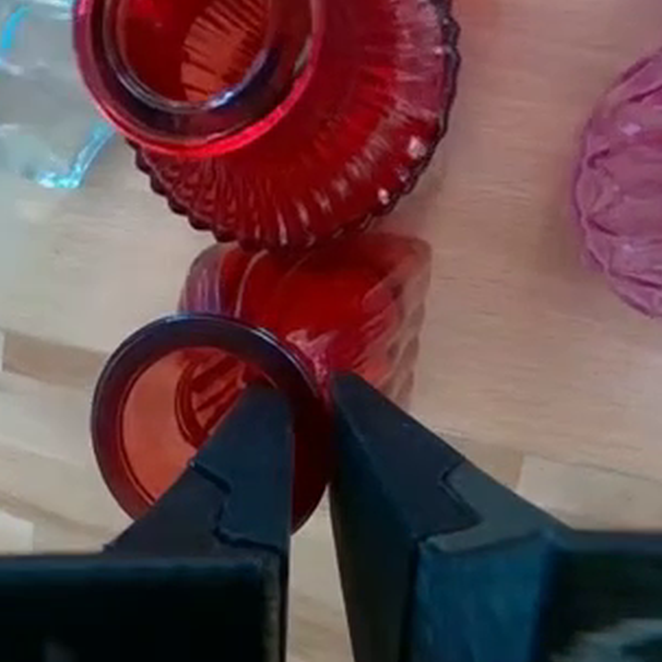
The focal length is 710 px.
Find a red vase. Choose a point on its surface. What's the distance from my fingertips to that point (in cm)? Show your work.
Where the fingertips would meet: pixel (308, 403), depth ≈ 10.9 cm
Red vase: pixel (328, 97), depth ≈ 10.9 cm
Forward = object depth - fingertip depth = 10.9 - 10.9 = 0.0 cm
Right of the fingertips ≈ 0.3 cm
Down from the fingertips ≈ -4.7 cm
Distance = √(forward² + right² + down²) = √(0.0² + 0.3² + (-4.7)²) = 4.7 cm
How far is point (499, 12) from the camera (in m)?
0.184
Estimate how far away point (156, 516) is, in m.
0.064
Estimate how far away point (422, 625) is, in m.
0.060
